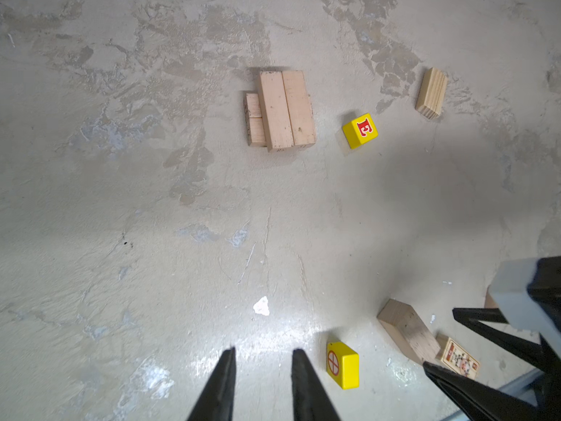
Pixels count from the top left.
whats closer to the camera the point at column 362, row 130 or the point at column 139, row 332 The point at column 139, row 332
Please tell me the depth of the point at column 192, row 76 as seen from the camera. 24 centimetres
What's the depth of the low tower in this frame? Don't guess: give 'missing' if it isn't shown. 25 centimetres
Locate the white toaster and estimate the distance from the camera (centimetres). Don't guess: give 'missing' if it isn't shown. missing
